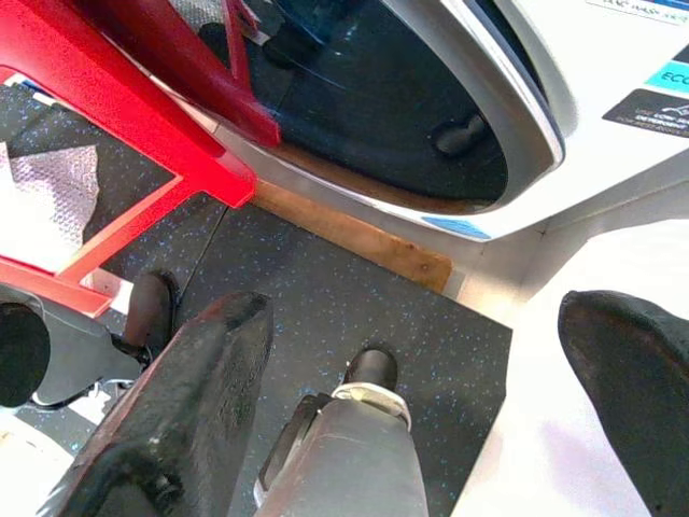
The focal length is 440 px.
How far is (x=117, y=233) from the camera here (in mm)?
559

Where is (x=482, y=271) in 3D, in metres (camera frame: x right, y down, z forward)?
(0.250, 0.034, 0.794)

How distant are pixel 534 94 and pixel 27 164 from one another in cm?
81.2

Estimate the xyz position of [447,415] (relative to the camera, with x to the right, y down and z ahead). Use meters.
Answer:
(0.145, 0.231, 0.622)

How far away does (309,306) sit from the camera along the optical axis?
65.2cm

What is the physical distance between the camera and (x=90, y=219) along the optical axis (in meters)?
0.703

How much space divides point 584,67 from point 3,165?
86.1cm

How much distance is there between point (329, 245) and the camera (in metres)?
0.661

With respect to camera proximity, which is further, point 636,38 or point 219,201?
point 219,201

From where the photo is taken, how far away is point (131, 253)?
68.4cm

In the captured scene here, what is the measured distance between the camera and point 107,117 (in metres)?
0.413

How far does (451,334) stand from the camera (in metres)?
0.631

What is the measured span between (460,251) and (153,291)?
20.65 inches

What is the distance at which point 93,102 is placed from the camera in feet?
1.279

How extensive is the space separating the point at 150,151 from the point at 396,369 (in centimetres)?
43.0

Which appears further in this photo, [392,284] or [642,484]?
[392,284]

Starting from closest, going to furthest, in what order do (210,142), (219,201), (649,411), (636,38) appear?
1. (649,411)
2. (636,38)
3. (210,142)
4. (219,201)

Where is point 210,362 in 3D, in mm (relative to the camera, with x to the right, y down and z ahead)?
(-21, 17, 66)

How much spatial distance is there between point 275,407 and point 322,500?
515 mm

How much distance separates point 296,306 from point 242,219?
6.26 inches

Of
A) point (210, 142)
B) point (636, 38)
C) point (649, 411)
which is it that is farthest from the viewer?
point (210, 142)

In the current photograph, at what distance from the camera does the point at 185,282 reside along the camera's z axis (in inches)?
26.51

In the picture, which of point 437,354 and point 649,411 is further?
point 437,354
